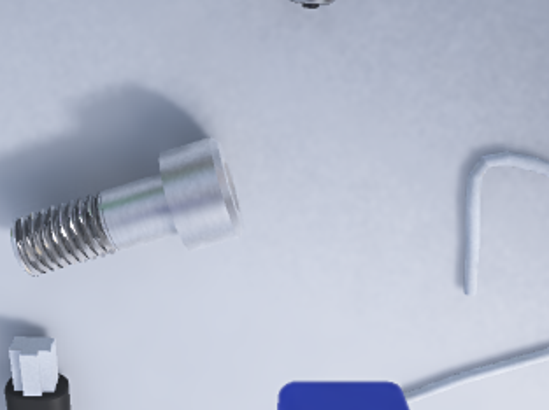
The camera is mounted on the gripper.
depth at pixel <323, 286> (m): 0.189
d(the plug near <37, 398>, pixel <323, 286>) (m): 0.088
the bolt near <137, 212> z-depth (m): 0.153
